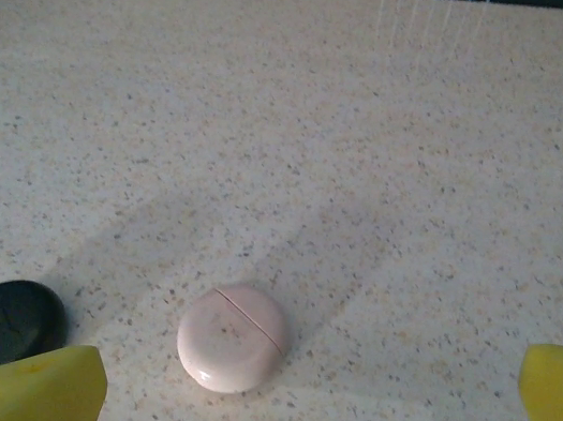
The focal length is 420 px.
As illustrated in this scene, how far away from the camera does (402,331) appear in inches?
8.03

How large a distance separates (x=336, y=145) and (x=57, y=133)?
0.196 metres

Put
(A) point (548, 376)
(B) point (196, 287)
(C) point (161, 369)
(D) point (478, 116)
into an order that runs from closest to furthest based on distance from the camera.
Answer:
(A) point (548, 376) → (C) point (161, 369) → (B) point (196, 287) → (D) point (478, 116)

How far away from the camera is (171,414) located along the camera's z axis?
0.600ft

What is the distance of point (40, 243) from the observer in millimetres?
241

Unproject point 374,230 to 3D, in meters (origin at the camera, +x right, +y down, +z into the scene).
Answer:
(0.055, 0.012, 0.244)

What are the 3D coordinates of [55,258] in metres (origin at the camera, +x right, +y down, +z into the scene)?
(-0.123, 0.026, 0.235)

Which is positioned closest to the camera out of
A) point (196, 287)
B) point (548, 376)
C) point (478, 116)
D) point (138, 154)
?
point (548, 376)

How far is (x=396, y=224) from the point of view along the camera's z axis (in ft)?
0.808

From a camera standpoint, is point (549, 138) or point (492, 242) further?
point (549, 138)

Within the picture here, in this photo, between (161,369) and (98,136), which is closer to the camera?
(161,369)

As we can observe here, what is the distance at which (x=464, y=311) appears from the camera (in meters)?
0.210

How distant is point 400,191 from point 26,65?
1.048ft

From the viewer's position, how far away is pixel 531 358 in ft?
0.282

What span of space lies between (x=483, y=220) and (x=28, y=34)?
411mm

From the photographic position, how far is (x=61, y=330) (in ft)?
0.659

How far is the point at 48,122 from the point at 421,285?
277 millimetres

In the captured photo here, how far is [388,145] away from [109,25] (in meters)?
0.289

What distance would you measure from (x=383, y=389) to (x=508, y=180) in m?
0.166

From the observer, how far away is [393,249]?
23.5 cm

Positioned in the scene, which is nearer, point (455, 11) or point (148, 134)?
point (148, 134)

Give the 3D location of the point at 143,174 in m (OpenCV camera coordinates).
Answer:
(-0.089, -0.023, 0.274)

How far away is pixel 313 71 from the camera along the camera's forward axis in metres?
0.348
